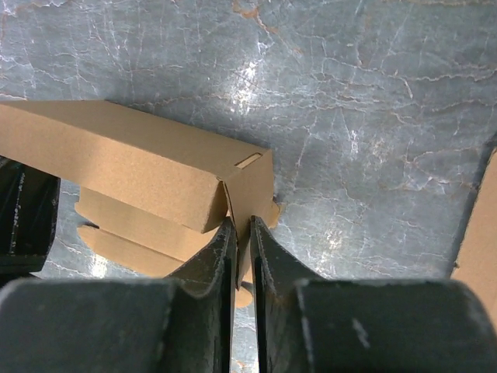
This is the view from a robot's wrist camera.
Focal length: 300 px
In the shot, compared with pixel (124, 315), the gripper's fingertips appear higher.
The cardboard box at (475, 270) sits 15 centimetres from the gripper's fingertips.
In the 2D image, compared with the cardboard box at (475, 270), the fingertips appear higher.
